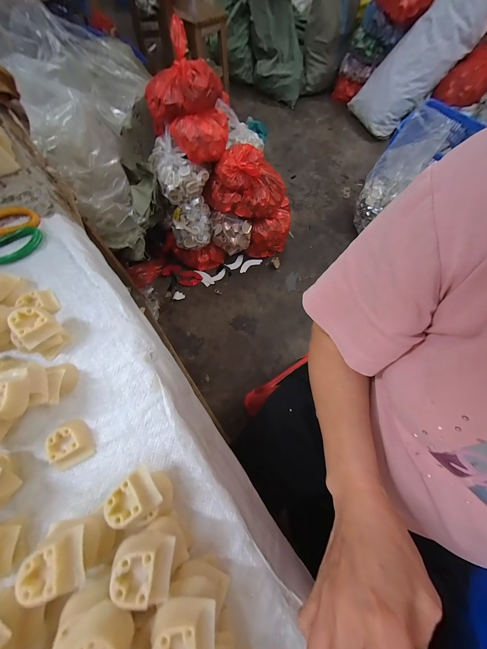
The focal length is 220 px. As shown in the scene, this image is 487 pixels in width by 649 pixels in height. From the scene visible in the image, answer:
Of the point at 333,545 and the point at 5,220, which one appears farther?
the point at 5,220

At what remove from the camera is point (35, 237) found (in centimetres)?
33.0

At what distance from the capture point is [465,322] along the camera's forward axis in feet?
0.476

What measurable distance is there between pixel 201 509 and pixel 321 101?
2616 mm

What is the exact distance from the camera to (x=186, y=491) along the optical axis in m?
0.234

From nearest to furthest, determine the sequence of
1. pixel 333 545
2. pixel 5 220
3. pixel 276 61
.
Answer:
1. pixel 333 545
2. pixel 5 220
3. pixel 276 61

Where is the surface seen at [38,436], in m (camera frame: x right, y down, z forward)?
(-0.231, 0.126, 0.248)

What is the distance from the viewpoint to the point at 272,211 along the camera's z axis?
1.040m

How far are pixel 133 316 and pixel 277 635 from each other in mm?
361

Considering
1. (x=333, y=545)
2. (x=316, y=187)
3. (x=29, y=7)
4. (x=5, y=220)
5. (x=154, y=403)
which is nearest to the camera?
(x=333, y=545)

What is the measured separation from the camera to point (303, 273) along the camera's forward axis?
1219mm

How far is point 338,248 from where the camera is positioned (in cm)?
124.0

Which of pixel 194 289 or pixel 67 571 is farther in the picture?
pixel 194 289

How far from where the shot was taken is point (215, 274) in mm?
1138

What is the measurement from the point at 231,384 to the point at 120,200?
83.7 centimetres

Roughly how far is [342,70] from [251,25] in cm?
77.9

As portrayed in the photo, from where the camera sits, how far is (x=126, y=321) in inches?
11.82

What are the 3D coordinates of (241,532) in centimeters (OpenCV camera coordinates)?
(-0.2, 21.0, 22.3)

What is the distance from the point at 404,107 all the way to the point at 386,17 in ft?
1.766

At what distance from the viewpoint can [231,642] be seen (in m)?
0.178

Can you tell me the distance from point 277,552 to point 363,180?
6.221ft

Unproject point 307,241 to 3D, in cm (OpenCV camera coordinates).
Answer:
(37.1, -47.9, 128.0)

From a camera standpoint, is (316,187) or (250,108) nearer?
(316,187)
